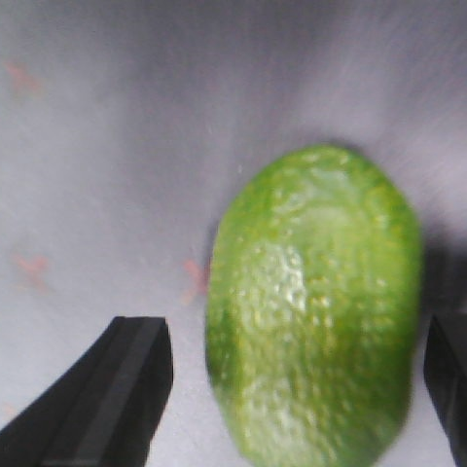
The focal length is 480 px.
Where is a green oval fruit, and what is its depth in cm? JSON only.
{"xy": [315, 281], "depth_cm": 9.9}
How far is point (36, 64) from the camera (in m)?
0.144
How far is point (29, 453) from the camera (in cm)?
7.2
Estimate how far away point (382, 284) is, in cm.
10.0
